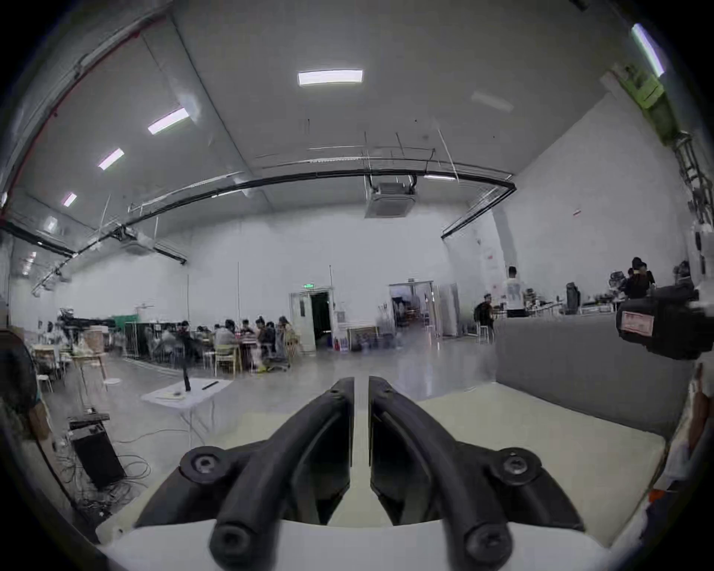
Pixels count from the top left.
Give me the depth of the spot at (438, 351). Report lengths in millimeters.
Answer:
Estimated at 4940 mm.
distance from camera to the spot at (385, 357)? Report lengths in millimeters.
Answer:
Depth: 5123 mm.
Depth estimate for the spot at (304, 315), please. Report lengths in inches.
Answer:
It's 273.8 in away.
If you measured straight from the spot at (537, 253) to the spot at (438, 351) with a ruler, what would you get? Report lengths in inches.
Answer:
About 191.6 in apart.
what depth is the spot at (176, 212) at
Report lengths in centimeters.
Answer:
Its depth is about 554.7 cm.
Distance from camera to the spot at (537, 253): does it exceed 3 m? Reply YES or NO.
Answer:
YES
